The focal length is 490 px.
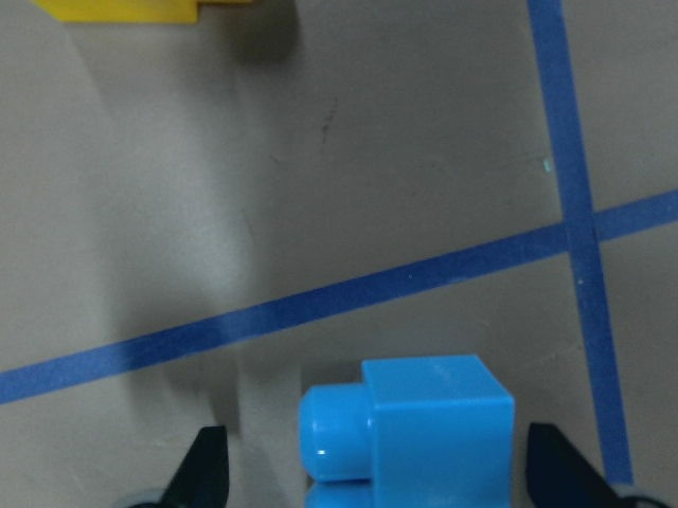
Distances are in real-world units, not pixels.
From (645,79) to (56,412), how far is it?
21.2cm

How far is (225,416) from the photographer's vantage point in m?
0.161

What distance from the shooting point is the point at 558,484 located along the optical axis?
0.413 ft

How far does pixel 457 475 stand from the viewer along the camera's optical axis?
13.6cm

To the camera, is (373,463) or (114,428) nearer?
(373,463)

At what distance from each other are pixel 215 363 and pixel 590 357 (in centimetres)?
12.5

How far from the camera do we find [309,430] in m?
0.139

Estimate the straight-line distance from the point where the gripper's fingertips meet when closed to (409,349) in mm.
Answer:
28

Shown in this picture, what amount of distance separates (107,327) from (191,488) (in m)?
0.064

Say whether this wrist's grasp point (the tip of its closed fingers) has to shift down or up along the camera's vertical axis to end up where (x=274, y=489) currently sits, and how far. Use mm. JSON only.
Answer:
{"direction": "down", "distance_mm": 22}

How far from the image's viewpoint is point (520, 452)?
6.75 inches

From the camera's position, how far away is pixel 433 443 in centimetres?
13.4

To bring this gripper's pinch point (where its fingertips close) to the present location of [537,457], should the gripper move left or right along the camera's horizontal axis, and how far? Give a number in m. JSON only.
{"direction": "right", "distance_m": 0.043}

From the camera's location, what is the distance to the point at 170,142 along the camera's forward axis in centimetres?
14.4

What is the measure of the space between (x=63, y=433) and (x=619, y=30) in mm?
214

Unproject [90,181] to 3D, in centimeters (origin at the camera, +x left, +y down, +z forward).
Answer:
(7.4, -2.2, 14.4)

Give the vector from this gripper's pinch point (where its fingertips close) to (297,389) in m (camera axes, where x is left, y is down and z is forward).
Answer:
(0.027, -0.013, 0.001)

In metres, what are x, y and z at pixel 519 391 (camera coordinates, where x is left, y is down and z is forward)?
(-0.060, 0.046, 0.167)

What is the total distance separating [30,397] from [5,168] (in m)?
0.071

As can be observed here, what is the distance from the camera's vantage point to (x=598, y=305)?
0.534 ft

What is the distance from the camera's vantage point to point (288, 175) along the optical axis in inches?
5.82

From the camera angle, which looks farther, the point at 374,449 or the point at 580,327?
the point at 580,327

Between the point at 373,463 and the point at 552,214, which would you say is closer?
the point at 373,463

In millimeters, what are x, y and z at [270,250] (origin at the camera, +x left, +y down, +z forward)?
(22, -2, 152)

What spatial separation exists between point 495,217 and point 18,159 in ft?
0.470
